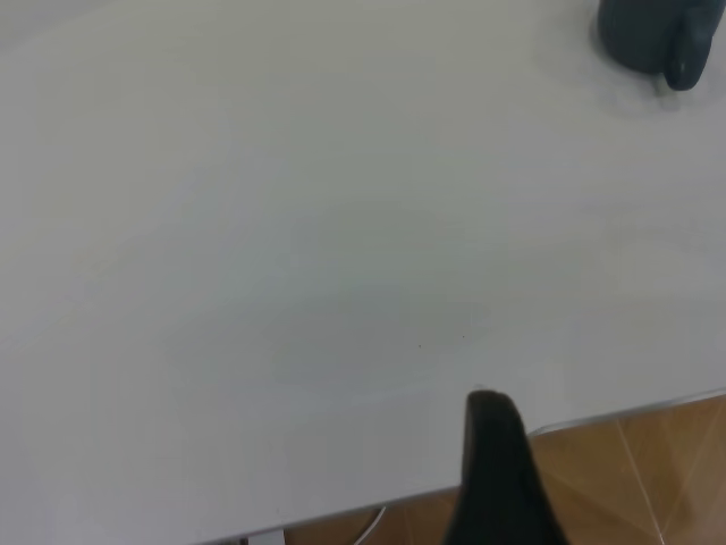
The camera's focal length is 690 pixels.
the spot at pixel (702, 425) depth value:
49.9in
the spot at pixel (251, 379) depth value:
17.9in
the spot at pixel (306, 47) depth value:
22.4in
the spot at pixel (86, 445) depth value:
17.4in
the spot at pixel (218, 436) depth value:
17.3in
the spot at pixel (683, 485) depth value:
48.5in
